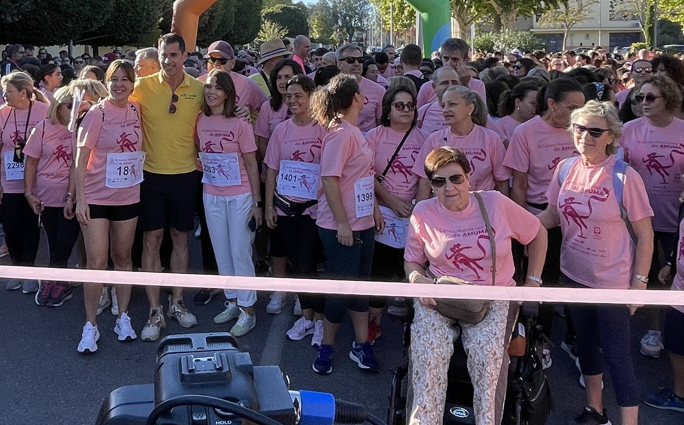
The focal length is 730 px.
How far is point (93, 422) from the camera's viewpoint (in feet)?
12.6

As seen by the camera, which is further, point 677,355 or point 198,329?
point 198,329

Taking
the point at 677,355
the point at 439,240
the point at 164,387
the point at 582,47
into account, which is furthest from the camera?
the point at 582,47

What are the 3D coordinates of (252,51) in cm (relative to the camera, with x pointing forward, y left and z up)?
(2582, 328, 583)

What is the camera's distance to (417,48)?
8.88 m

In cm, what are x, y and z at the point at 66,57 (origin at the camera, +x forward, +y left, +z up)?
(1882, 750, 421)

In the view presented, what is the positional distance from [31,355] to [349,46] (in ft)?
15.0

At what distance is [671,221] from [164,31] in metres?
40.1

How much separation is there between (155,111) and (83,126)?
55 centimetres

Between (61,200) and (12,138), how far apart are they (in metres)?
0.79

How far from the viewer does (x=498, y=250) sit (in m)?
3.55

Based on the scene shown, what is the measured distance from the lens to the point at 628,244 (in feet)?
12.6

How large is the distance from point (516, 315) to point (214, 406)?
236 centimetres

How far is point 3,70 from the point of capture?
13719 millimetres

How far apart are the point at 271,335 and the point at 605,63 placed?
10942 mm

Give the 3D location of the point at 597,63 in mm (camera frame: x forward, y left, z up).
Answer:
(14767, -4915, 2942)

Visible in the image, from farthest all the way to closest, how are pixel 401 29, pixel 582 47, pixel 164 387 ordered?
pixel 401 29, pixel 582 47, pixel 164 387

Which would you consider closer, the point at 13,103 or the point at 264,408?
the point at 264,408

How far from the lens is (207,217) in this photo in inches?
209

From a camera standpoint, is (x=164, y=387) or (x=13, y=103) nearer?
(x=164, y=387)

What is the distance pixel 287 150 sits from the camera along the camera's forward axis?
5.11 metres

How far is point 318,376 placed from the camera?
14.8ft

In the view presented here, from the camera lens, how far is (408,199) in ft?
16.5
